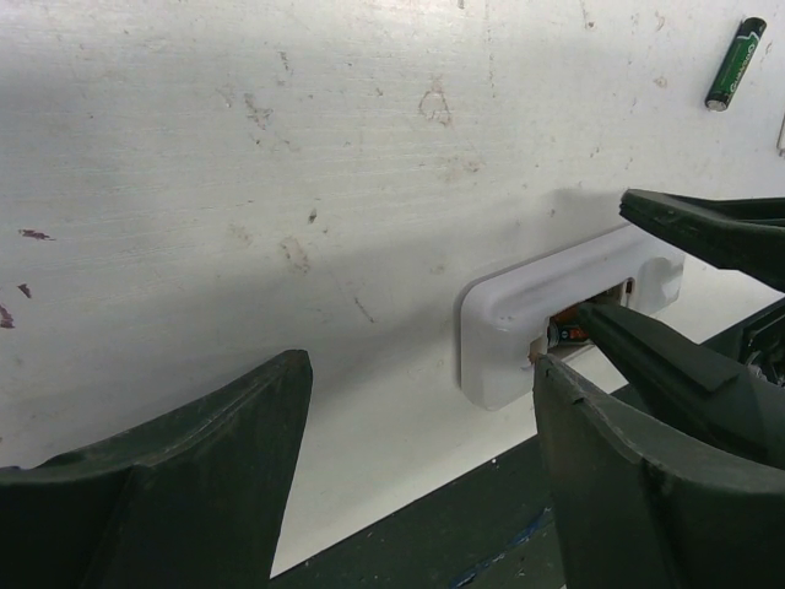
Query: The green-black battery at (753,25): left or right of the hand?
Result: right
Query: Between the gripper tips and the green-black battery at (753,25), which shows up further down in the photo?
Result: the gripper tips
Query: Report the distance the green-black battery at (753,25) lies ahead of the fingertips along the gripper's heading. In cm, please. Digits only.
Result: 17.4
